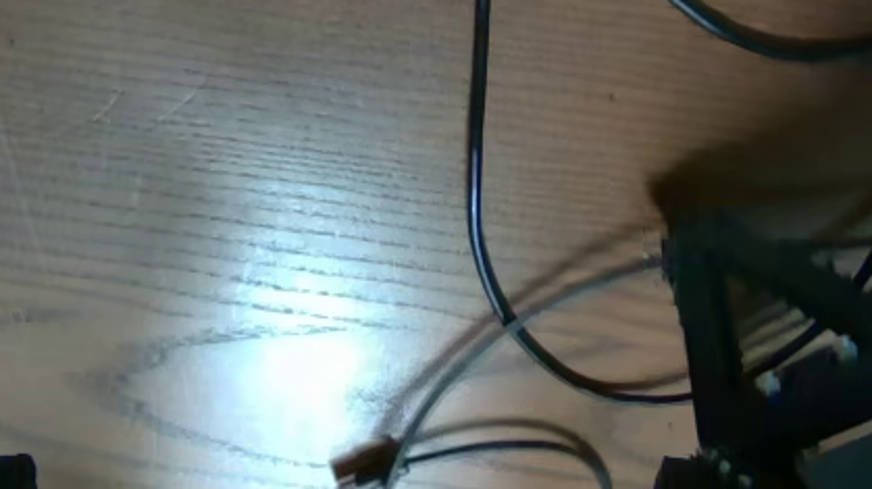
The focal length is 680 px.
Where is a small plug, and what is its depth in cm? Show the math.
Location: (358, 467)
Endpoints: (335, 477), (396, 454)
Span in pixels = √((396 - 335)² + (477 - 454)²) = 65 px
Physical span ≈ 2.9 cm
Distance = focal length × physical span / span in pixels = 680 × 2.9 / 65 = 30.3 cm
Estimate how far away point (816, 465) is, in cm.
16.4
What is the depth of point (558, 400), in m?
0.289
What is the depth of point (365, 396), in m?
0.281
